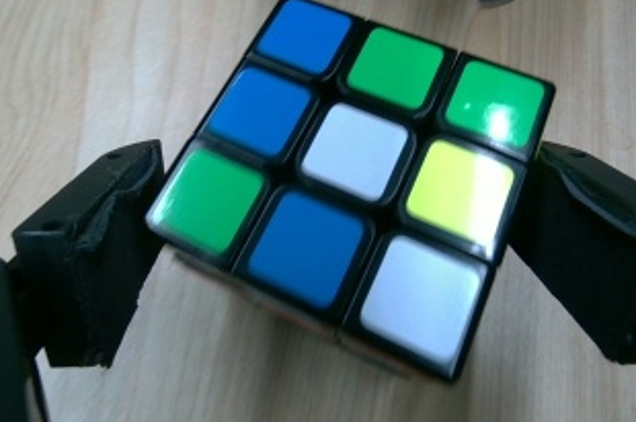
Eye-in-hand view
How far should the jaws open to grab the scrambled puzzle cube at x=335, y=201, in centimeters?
5.1
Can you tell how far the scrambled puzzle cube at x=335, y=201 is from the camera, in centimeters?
6.7
